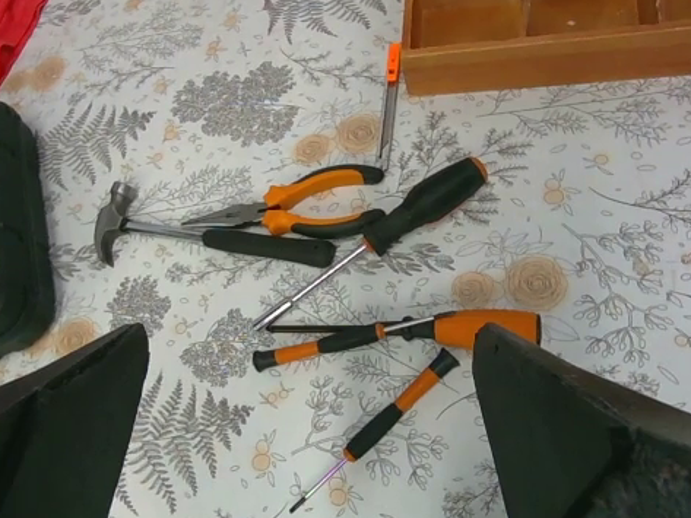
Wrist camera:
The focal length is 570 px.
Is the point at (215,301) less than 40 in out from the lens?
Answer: yes
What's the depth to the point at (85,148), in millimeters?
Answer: Depth: 533 mm.
